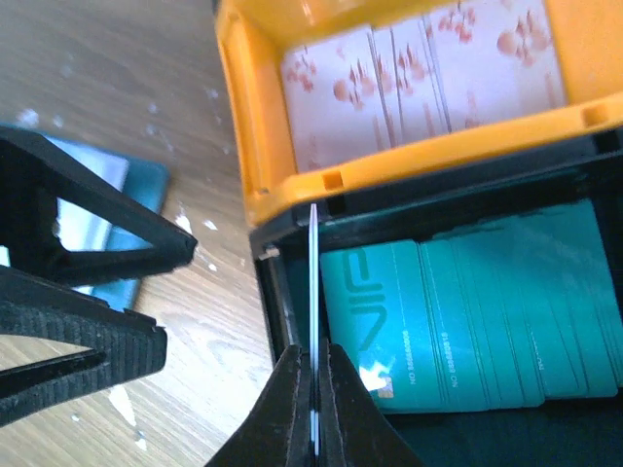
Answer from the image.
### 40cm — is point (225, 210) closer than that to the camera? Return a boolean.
True

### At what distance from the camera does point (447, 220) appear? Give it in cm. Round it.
About 19cm.

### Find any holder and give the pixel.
(146, 185)

